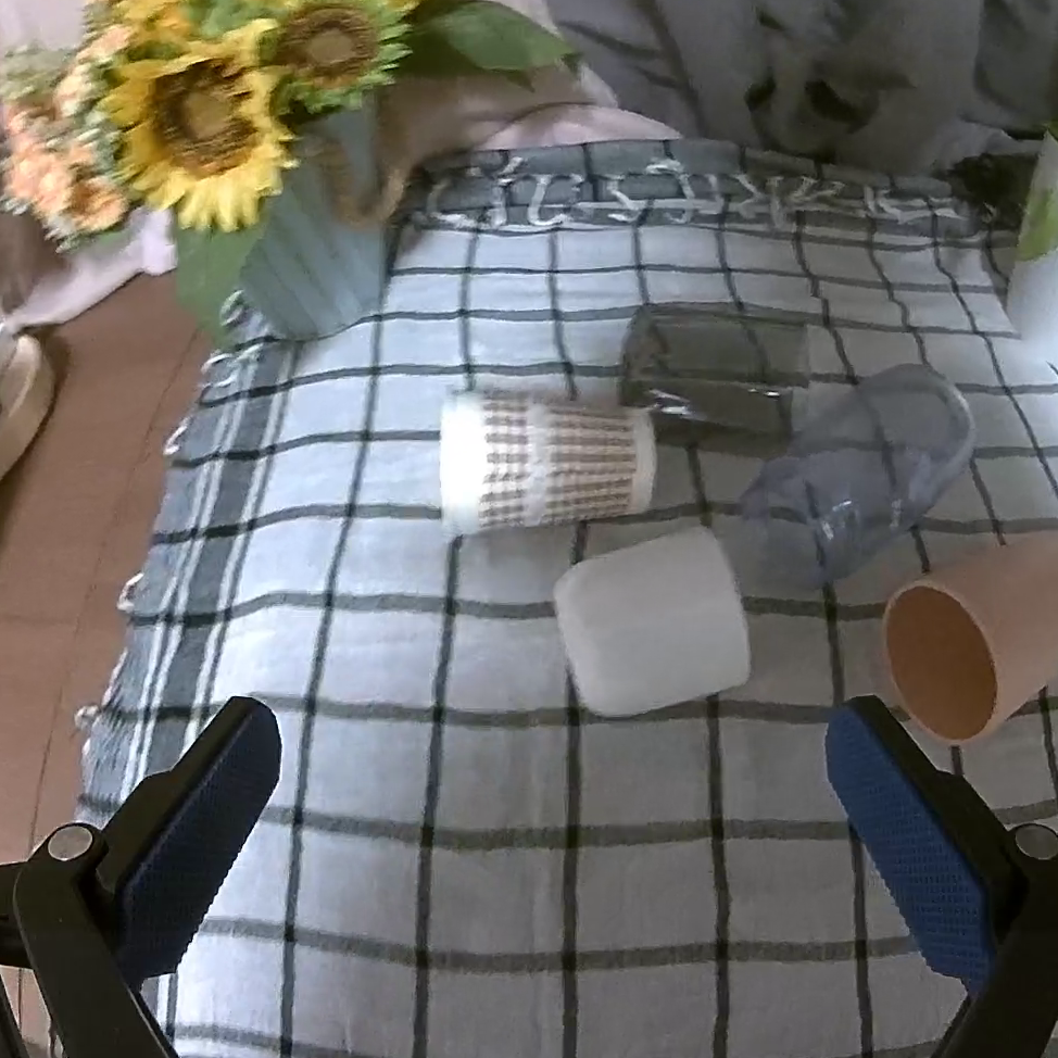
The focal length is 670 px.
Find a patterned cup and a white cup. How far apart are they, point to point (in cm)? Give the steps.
Patterned cup: pixel (515, 458), depth ≈ 28.9 cm
White cup: pixel (654, 626), depth ≈ 24.0 cm
Offset across the image ≈ 8.4 cm
Depth offset = 28.9 − 24.0 = 4.9 cm
Straight-line distance = √(offset across the image² + depth offset²) = √(8.4² + 4.9²) = 9.7 cm
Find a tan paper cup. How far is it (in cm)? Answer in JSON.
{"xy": [955, 659], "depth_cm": 26.8}
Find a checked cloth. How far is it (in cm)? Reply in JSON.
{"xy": [508, 934], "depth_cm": 23.0}
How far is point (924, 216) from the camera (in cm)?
46.3
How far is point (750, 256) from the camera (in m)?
0.455
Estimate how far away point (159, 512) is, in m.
0.365
